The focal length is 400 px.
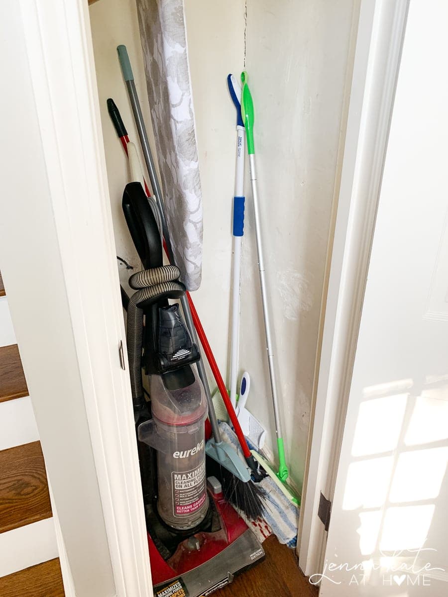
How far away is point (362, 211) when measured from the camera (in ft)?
2.68

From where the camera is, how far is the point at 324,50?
37.5 inches

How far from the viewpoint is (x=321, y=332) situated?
1.01 meters

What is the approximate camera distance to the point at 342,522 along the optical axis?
1.06m

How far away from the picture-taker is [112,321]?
677 millimetres

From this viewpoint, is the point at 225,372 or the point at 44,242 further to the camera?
the point at 225,372

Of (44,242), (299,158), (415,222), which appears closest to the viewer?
(44,242)

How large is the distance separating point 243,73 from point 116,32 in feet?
1.27

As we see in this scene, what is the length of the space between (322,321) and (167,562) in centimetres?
88

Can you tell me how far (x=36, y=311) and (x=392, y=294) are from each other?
0.67 m

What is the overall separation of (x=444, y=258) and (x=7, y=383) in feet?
3.16

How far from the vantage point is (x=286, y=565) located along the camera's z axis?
4.14 ft

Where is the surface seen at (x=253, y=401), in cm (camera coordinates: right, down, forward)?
(12, 41, 160)

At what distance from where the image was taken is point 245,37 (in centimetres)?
123

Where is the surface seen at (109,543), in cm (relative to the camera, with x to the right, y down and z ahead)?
(-25, 54, 88)

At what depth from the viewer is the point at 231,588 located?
3.93ft

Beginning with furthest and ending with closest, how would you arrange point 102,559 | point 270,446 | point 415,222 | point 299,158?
point 270,446, point 299,158, point 102,559, point 415,222

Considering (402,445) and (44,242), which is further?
(402,445)

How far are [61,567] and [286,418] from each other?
2.60 ft

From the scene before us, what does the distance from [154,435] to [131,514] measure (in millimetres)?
344

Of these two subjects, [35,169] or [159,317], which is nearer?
[35,169]

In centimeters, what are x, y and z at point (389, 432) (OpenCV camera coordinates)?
(39, 31, 93)

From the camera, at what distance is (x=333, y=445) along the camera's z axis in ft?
3.43
